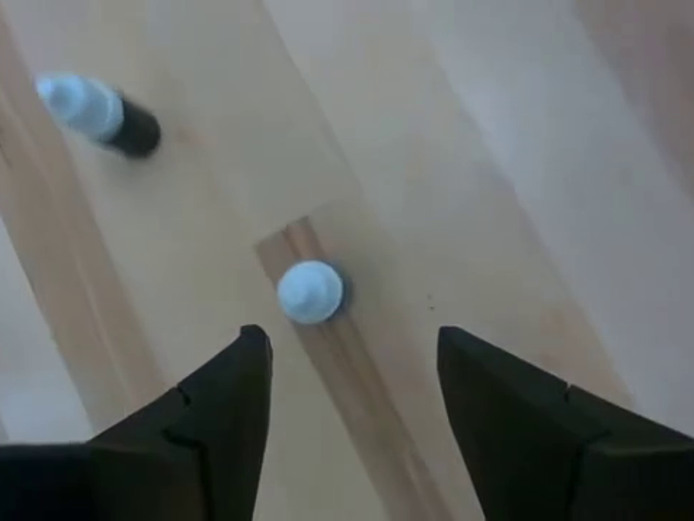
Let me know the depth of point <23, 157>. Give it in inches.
7.1 in

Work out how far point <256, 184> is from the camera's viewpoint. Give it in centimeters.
16.8 cm

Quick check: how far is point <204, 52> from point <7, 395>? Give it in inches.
6.2 in

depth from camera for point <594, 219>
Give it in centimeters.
15.4 cm

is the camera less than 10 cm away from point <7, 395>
no

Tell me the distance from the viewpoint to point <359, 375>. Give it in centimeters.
16.1 cm

